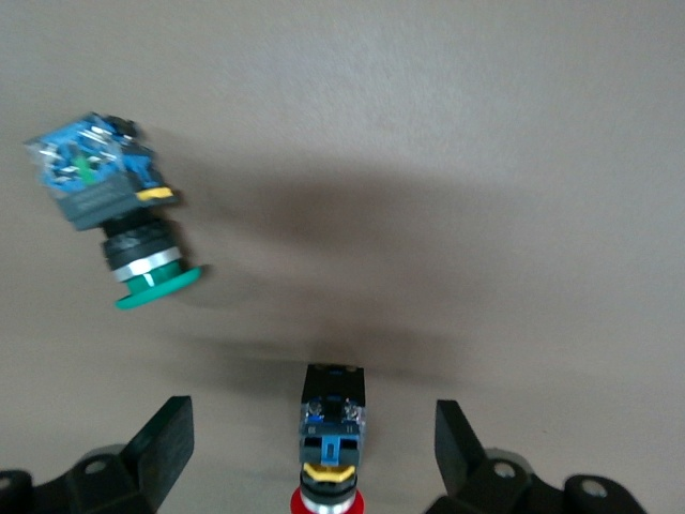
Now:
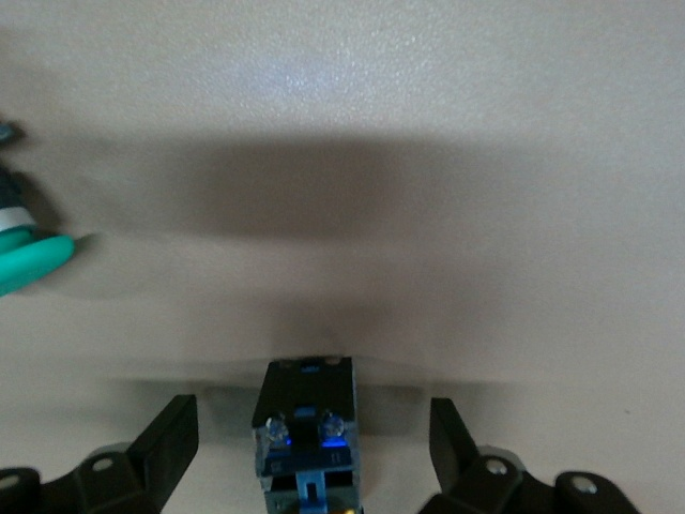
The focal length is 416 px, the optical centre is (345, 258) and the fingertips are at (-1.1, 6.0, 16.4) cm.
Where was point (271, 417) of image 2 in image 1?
[312, 398]
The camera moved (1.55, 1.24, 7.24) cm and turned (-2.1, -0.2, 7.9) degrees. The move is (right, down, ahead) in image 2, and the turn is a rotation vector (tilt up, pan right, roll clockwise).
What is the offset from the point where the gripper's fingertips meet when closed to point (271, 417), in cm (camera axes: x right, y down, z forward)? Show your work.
Same point in image 1: (312, 398)
Lens distortion: small
Corrected for the turn = (312, 398) rotated by (2.1, 0.2, -7.9) degrees = (332, 384)
Disparity in x = 332 − 271 = 61 px
Pixels from centre = 332 − 345 = -13 px
Depth = (focal length × move right − pixels from centre × move ahead) / disparity = (416 × 1.55 − (-13) × 7.24) / 61 = (644.8 − (-94.12)) / 61 = 738.92 / 61 = 12.1 cm
Right of the camera = (x − centre x) × depth / focal length = (271 − 345) × 12.1 / 416 = -2.2 cm
Down from the camera = (y − centre y) × depth / focal length = (417 − 258) × 12.1 / 416 = 4.6 cm
From the fingertips = (right, down, depth) − fingertips = (-2.2, 4.6, 12.1) − (-1.1, 6.0, 16.4) = (-1.1, -1.4, -4.3) cm
Between the fingers? no
